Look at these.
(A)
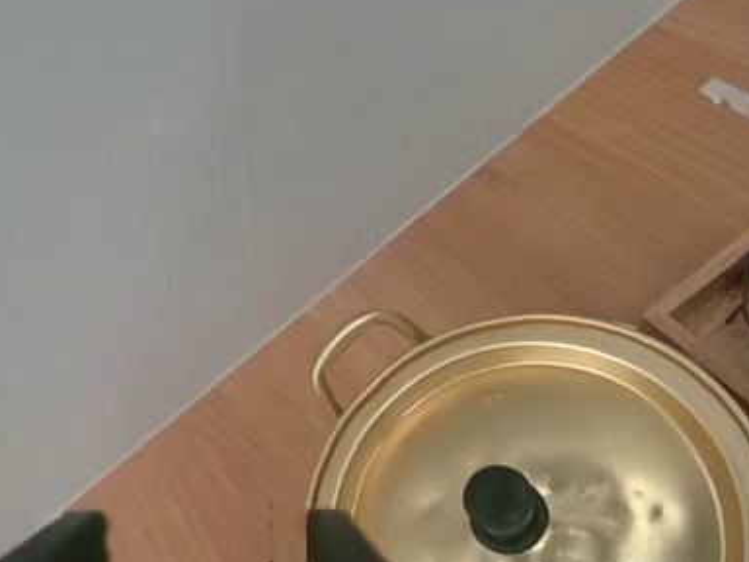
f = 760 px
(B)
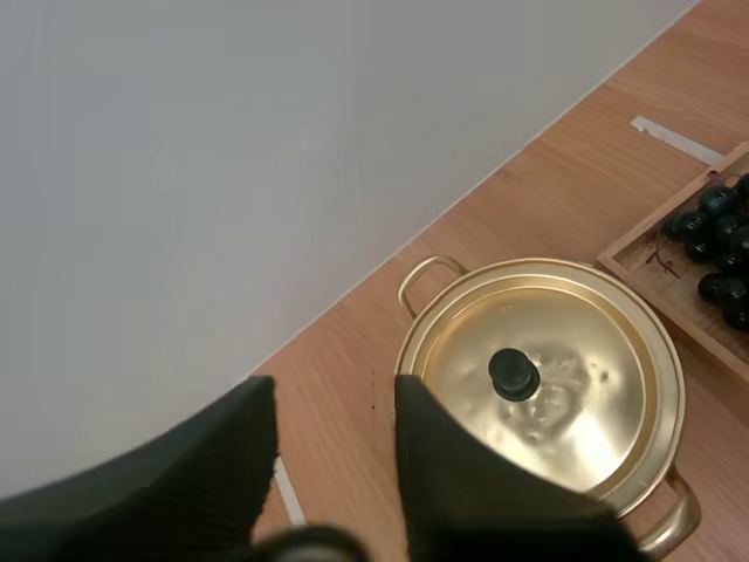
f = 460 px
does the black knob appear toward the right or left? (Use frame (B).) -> Right
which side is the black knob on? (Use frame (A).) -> Right
